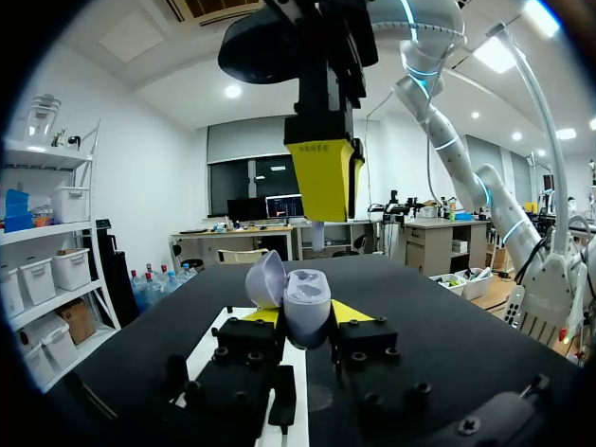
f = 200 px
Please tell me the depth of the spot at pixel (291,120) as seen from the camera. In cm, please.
About 7.8 cm
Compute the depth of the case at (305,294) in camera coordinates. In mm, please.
About 100 mm
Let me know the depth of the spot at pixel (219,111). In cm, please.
About 245.2 cm
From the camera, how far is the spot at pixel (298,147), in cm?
About 7.8 cm
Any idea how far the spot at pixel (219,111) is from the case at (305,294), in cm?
About 312.9 cm
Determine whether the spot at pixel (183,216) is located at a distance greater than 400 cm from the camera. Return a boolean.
False
